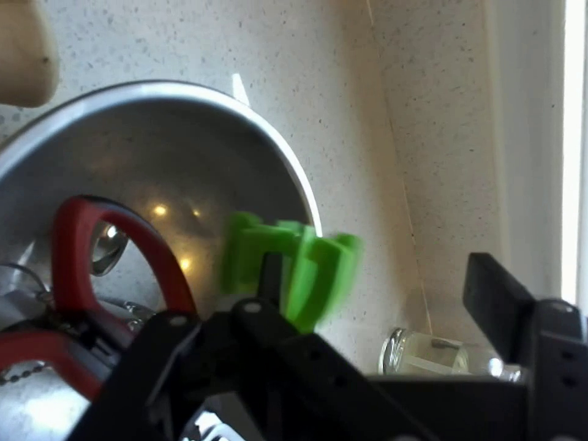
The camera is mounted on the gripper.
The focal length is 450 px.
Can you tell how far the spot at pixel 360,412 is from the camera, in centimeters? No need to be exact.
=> 8 centimeters
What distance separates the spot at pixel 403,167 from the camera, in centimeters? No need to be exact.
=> 51 centimeters
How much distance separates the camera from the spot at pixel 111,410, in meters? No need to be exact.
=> 0.08 meters
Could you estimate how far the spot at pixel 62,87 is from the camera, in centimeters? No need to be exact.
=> 22 centimeters
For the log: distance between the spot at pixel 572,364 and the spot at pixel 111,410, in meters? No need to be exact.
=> 0.09 meters
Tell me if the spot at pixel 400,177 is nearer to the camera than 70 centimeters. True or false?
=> true
